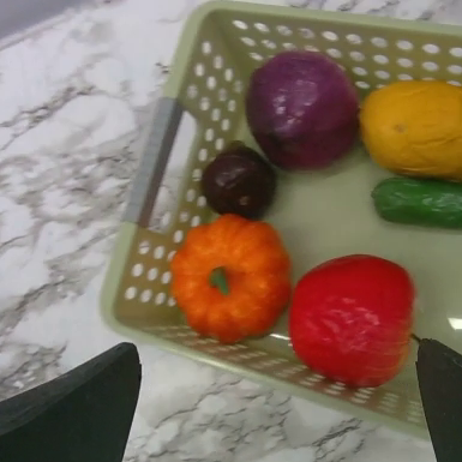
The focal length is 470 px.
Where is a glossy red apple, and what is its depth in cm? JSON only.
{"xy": [353, 303], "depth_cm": 25.3}
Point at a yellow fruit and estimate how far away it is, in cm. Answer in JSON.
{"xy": [430, 129], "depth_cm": 26.3}
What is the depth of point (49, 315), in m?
0.39
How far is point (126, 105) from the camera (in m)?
0.39
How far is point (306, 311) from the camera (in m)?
0.26
